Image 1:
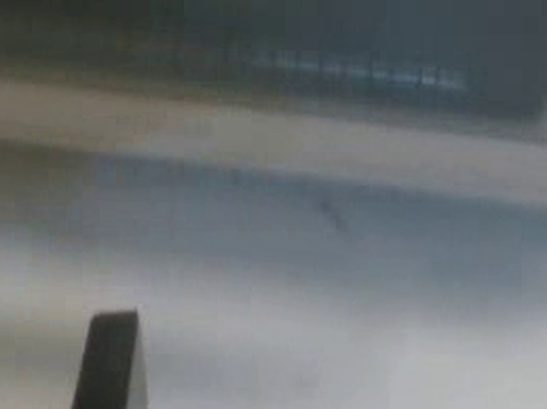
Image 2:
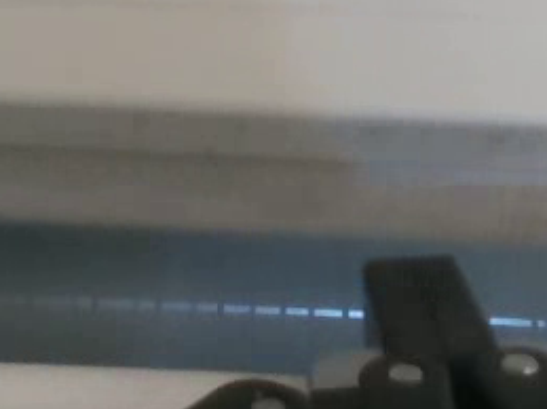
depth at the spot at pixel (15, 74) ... 8.1 inches
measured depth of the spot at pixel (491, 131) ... 8.4 inches
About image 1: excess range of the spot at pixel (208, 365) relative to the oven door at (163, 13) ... 3.1 inches
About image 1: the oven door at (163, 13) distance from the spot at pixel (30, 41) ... 2.5 inches
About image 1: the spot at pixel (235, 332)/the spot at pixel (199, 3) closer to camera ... The spot at pixel (199, 3)
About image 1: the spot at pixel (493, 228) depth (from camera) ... 25.0 inches
